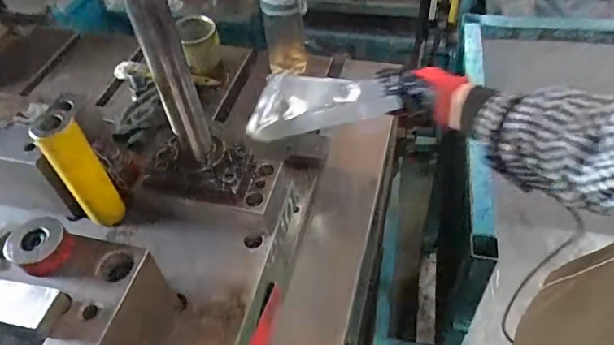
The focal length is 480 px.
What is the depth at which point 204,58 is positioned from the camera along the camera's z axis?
86.9 cm

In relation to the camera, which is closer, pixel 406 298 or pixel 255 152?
pixel 255 152

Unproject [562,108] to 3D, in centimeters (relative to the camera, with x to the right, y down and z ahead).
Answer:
(24.6, -6.2, 46.5)

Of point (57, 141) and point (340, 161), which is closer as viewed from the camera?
point (57, 141)

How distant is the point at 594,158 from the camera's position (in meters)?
0.398

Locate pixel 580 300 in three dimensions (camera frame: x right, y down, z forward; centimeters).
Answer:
(15.8, 7.5, 28.0)

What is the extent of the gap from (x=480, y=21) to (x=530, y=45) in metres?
0.122

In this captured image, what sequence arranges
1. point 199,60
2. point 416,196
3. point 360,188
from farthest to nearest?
1. point 416,196
2. point 199,60
3. point 360,188

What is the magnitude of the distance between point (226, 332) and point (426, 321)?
126.3 cm

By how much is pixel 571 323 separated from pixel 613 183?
0.153 meters

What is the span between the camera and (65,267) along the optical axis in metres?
0.383

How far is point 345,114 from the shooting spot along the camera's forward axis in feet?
2.187

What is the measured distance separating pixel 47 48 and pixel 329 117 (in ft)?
2.647

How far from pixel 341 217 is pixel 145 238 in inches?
13.64

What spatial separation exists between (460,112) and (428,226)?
3.613 ft

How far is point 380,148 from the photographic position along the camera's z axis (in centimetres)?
71.2

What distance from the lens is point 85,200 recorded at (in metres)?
0.502

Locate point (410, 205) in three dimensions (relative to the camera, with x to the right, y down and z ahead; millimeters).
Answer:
(321, 104, 1497)

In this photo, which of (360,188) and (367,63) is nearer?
(360,188)

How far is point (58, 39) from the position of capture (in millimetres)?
1113

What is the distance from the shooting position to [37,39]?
109.5 cm

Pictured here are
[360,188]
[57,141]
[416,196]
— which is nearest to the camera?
[57,141]

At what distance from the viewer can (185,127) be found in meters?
0.448
